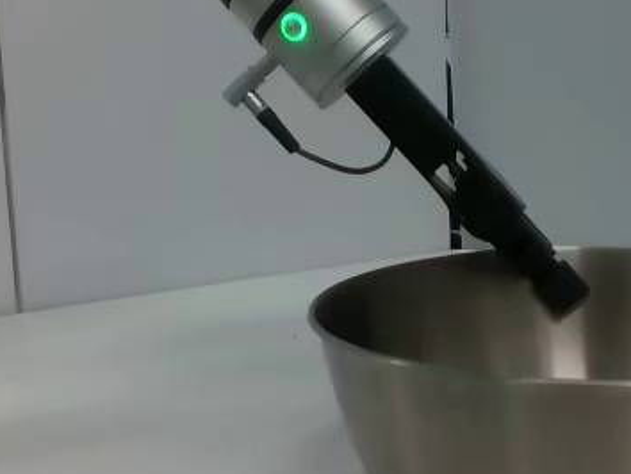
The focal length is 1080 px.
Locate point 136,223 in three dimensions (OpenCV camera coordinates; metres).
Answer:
(-0.150, -0.011, 0.911)

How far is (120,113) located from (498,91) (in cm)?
32.7

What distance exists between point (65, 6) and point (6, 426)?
15.32 inches

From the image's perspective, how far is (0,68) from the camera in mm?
848

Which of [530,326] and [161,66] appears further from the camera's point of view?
[161,66]

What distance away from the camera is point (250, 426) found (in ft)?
1.859

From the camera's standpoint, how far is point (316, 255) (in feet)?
3.262

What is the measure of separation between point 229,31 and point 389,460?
2.002ft

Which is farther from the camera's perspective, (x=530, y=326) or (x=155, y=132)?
(x=155, y=132)

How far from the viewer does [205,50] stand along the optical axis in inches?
35.88

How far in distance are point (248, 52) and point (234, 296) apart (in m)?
0.212

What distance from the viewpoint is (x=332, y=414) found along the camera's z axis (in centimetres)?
57.9

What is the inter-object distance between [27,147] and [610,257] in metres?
0.524

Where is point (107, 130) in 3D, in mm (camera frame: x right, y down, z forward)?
(-170, -87, 887)

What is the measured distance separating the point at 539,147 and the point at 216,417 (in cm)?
43.7

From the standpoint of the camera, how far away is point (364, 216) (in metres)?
1.009

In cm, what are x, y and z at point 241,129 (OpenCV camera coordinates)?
(-6.5, -9.4, 93.8)

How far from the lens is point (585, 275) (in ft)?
1.642

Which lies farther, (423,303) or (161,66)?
(161,66)

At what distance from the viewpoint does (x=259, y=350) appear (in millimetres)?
721

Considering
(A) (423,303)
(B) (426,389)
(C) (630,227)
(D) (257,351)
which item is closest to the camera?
(B) (426,389)

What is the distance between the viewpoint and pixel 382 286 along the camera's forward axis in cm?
48.0

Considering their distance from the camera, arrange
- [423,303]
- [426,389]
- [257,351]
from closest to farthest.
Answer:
1. [426,389]
2. [423,303]
3. [257,351]
